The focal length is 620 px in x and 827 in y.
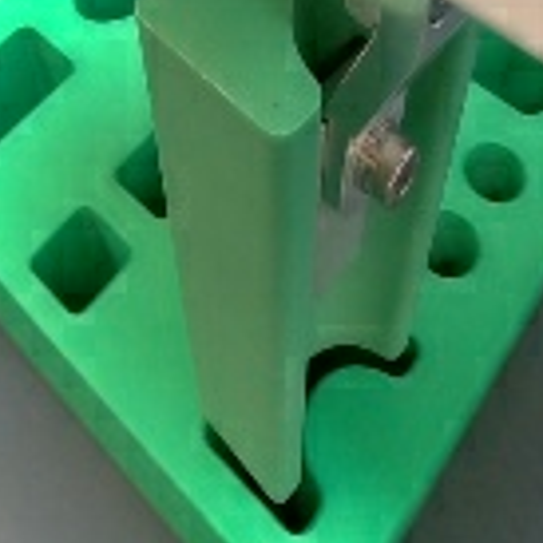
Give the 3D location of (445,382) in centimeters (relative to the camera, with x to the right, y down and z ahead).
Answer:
(5.2, 2.5, 18.5)

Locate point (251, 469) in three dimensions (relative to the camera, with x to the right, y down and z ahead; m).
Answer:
(-0.005, 0.041, 0.167)

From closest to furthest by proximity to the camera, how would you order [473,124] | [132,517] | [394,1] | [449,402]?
[394,1] < [449,402] < [132,517] < [473,124]

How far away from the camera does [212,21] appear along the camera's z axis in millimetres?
105

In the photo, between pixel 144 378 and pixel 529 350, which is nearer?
pixel 144 378

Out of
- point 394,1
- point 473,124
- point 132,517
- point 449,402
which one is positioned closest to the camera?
point 394,1

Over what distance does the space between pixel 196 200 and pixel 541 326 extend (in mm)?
184

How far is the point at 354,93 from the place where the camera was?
0.370 ft

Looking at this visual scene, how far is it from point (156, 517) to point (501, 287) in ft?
0.43

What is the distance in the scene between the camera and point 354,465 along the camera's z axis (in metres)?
0.17

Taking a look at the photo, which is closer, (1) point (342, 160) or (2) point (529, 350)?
(1) point (342, 160)

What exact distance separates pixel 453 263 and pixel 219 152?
0.454 ft

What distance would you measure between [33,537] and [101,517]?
24 mm

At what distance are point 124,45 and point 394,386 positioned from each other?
0.15m

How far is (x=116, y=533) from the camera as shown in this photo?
211 millimetres

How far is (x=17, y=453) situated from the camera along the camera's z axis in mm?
224

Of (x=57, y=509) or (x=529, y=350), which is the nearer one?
(x=57, y=509)

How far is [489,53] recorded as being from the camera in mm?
284

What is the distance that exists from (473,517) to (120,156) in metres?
0.16

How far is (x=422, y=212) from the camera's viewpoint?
15.9cm

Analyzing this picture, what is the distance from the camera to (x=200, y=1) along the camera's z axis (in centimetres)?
10.7

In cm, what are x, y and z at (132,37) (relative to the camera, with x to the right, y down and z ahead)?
(-5.6, -7.0, 25.4)

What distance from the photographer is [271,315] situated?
126 millimetres
